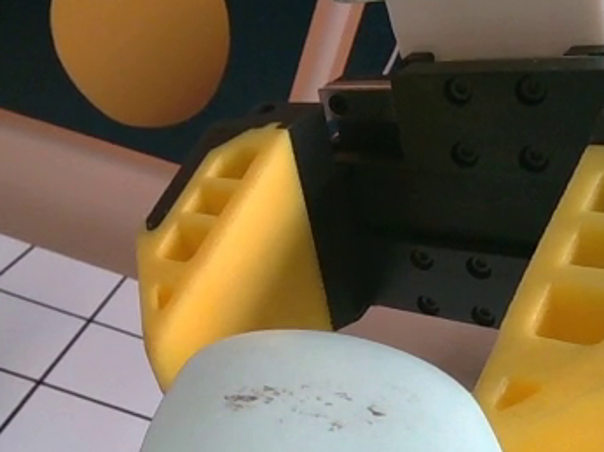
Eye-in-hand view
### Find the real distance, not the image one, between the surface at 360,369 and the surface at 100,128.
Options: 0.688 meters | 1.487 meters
0.688 meters

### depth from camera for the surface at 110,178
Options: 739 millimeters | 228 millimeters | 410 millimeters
739 millimeters

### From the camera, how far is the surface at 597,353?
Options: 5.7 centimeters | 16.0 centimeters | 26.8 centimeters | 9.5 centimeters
9.5 centimeters

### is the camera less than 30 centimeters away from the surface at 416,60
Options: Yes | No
Yes

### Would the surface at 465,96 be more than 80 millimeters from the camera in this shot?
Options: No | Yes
Yes

